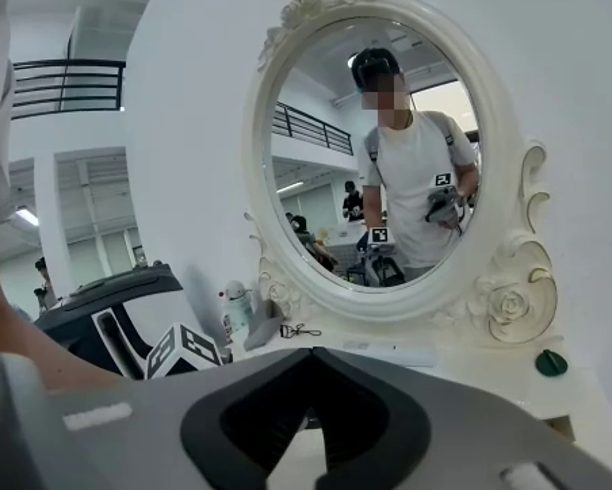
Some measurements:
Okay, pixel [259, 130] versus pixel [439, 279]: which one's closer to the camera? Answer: Pixel [439, 279]
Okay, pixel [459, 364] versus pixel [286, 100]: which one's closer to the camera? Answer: Pixel [459, 364]
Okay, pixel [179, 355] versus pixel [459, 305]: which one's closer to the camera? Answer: Pixel [179, 355]
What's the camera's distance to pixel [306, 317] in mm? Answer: 513 mm
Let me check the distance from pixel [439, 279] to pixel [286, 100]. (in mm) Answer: 4966 mm
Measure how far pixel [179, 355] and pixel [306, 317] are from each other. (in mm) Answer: 382 mm
